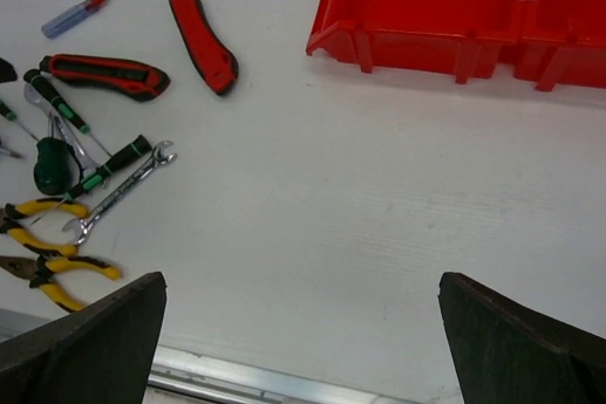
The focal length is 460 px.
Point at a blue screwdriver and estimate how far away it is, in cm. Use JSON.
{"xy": [90, 5], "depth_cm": 52.2}
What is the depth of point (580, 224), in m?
0.377
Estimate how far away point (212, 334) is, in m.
0.422
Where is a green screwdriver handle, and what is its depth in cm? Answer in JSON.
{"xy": [33, 75], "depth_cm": 50.3}
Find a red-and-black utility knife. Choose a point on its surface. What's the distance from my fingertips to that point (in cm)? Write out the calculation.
Where the fingertips would meet: at (299, 285), depth ≈ 14.9 cm
Red-and-black utility knife: at (215, 62), depth ≈ 45.9 cm
Ahead = object depth − fingertip depth = 45.9 − 14.9 = 31.0 cm
Right of the fingertips ≈ -8.8 cm
Down from the fingertips ≈ -17.3 cm
Straight-line distance = √(ahead² + right² + down²) = √(31.0² + (-8.8)² + (-17.3)²) = 36.6 cm
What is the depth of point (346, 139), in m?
0.435
